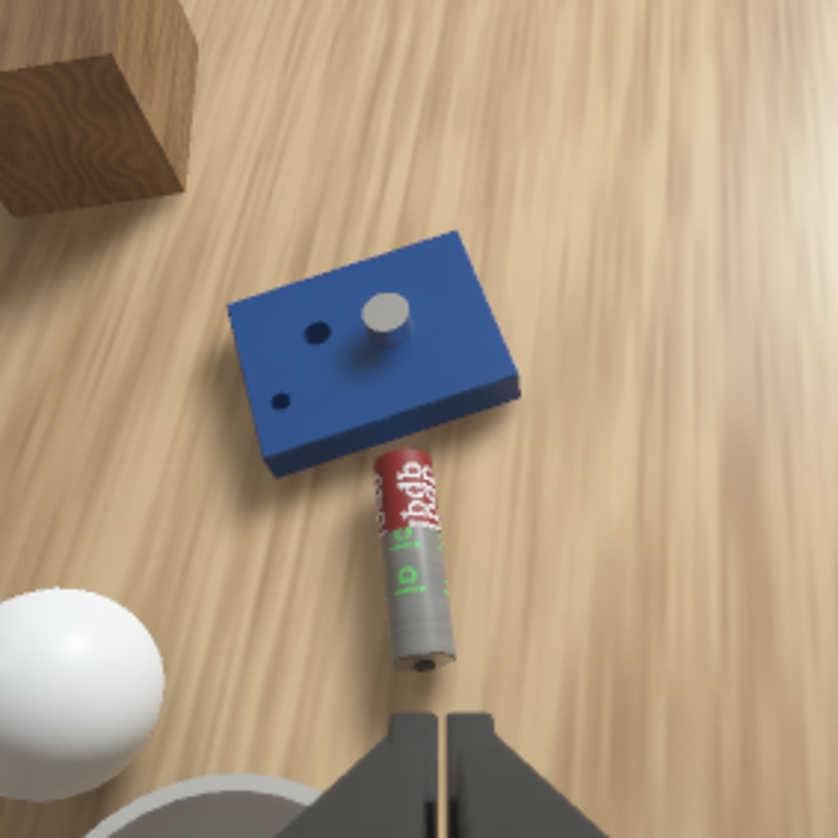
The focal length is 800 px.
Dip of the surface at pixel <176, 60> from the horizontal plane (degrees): 90
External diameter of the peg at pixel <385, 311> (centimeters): 1.2
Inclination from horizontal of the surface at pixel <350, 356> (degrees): 0
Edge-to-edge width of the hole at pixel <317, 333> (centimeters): 0.8
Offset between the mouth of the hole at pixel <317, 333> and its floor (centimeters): 0.4
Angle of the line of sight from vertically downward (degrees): 32
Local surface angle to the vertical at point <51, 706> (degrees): 54
